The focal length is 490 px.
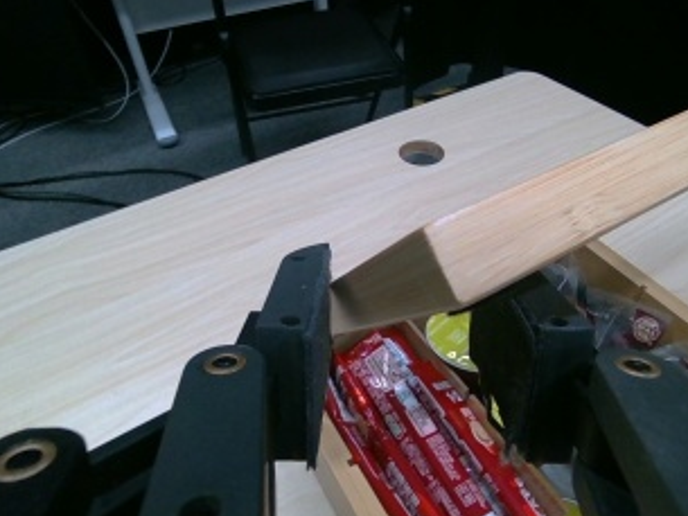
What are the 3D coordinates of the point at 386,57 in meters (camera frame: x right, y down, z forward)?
(0.105, -0.485, 1.185)

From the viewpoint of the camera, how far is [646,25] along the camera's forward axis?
1.022 metres

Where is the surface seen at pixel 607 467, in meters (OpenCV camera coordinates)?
(0.036, 0.029, 0.065)

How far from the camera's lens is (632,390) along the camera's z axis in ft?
0.199

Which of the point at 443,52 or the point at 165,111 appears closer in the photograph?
the point at 443,52

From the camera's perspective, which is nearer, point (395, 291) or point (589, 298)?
point (395, 291)

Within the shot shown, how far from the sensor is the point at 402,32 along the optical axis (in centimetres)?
122.1

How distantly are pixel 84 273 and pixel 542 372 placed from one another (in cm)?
43.7

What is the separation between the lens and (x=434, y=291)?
7.3 centimetres

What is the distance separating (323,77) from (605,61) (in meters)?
0.678

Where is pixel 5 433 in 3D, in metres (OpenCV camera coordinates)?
(-0.223, 0.116, 0.328)

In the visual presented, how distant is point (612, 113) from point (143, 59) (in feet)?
5.728

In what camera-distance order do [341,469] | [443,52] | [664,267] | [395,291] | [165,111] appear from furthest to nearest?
[165,111]
[443,52]
[664,267]
[341,469]
[395,291]

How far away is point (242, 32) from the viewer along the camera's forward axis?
1318mm

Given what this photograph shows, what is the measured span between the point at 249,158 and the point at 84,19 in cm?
102.0

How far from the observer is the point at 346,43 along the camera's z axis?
124.4 centimetres

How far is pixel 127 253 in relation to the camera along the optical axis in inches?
17.50

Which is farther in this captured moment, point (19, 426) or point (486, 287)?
point (19, 426)

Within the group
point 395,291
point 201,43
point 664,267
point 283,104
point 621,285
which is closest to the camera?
point 395,291

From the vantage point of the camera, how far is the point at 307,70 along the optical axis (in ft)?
3.767

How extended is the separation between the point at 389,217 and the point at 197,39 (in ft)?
6.791

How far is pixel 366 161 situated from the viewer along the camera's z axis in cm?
52.9

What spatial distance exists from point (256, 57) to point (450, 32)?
2.524 ft
